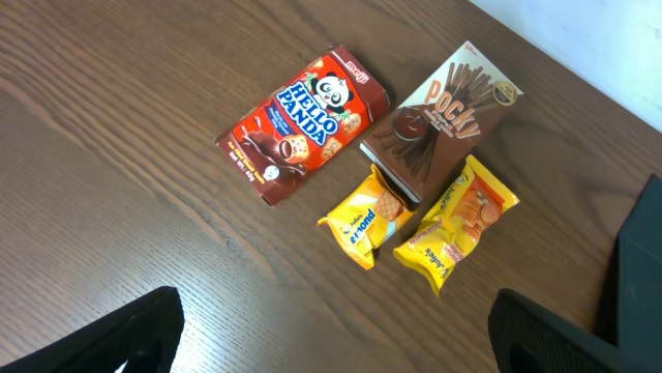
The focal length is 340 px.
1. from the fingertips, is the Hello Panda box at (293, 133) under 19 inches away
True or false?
true
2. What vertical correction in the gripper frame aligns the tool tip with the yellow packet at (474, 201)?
down by 2.8 inches
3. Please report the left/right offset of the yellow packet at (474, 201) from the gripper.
right by 4.9 inches
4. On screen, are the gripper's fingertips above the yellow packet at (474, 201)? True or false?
false
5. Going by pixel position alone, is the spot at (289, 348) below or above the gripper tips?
below
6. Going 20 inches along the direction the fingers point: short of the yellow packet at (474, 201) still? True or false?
false
